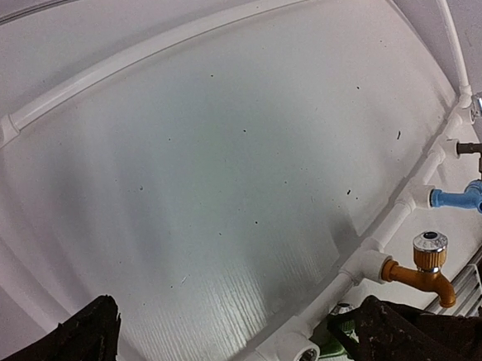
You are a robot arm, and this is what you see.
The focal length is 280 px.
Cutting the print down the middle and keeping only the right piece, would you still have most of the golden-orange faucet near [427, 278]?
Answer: Yes
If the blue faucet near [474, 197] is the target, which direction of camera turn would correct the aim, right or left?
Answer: Right
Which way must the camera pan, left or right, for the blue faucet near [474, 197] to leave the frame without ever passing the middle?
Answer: Left
